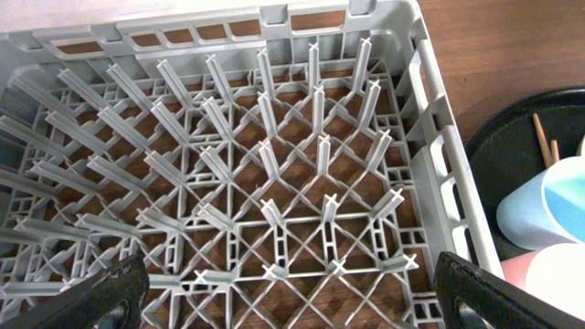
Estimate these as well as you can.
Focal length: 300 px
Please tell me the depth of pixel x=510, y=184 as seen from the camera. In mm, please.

325 millimeters

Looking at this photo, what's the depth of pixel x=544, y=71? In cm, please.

38.2 centimeters

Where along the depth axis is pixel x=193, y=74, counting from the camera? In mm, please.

393 millimeters

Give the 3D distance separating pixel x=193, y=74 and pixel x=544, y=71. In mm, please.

460 millimeters

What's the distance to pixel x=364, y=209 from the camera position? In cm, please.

31.6 centimeters

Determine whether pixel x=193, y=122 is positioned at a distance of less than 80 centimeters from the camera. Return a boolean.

true

